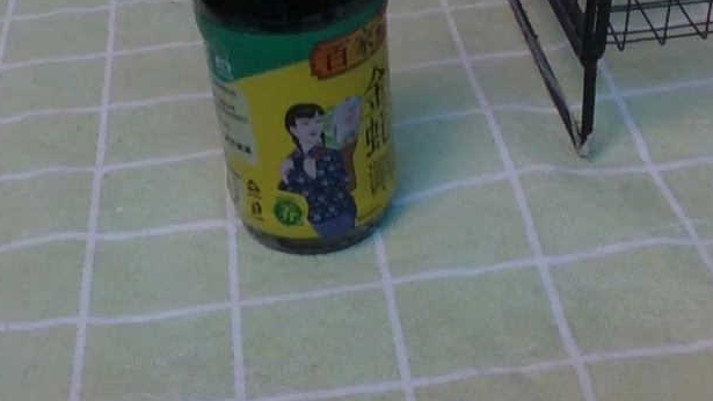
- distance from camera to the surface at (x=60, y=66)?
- 16.9 inches
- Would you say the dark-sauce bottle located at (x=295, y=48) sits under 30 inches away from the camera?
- yes
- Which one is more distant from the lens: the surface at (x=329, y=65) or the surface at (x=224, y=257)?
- the surface at (x=224, y=257)
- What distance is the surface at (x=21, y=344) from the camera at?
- 12.3 inches
